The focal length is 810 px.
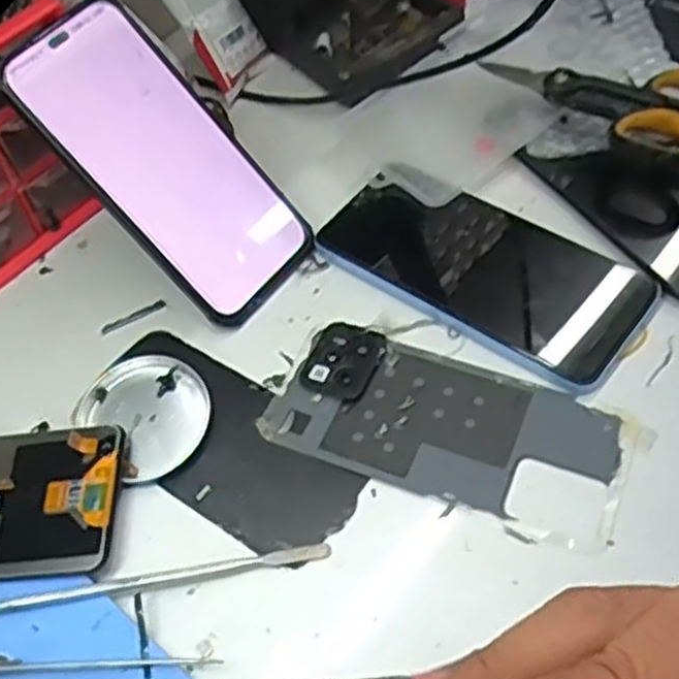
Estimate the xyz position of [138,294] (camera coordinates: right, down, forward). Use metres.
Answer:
(-0.109, -0.024, 0.440)

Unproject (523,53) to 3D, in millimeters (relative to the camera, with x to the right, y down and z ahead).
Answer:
(116, -180, 520)

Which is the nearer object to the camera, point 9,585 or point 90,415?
point 9,585

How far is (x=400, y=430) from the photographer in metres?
0.375

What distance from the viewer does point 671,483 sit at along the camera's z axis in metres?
0.355

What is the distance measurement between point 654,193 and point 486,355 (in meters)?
0.153

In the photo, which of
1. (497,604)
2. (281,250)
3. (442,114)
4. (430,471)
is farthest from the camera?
(442,114)

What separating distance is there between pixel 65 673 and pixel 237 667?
6.7cm

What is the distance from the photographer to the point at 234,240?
423 millimetres

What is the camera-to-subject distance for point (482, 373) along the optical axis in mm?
392

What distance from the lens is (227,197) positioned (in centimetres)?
42.7

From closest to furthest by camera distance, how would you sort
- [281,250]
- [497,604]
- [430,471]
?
[497,604] → [430,471] → [281,250]

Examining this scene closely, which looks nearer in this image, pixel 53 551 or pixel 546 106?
pixel 53 551

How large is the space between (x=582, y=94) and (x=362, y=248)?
9.97 inches

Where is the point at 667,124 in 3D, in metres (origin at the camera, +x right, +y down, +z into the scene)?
(0.170, -0.112, 0.429)

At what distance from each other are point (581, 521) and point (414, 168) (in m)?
0.221

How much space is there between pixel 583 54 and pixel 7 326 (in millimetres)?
380

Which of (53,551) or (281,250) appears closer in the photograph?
(53,551)

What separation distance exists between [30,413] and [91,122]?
14.6 centimetres

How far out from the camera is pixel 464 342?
1.324 ft

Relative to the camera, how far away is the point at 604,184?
0.470m

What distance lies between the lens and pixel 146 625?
32.9cm

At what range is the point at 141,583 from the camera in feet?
1.098
